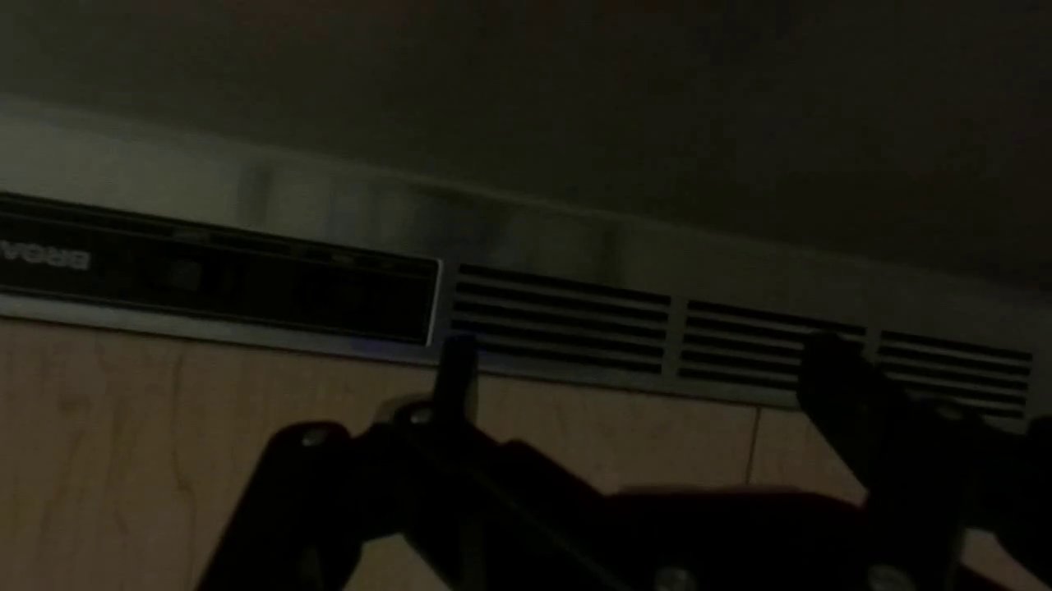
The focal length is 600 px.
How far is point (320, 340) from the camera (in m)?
0.202
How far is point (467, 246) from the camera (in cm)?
21.0
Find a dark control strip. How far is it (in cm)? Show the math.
Position in the image: (247, 280)
Edges: (207, 318), (221, 227)
Size in pixels = √((221 - 207)² + (318 - 227)²) = 92 px
Real size ≈ 2.9 cm
Depth = focal length · real size / size in pixels = 600 · 2.9 / 92 = 18.9 cm
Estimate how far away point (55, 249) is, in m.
0.182
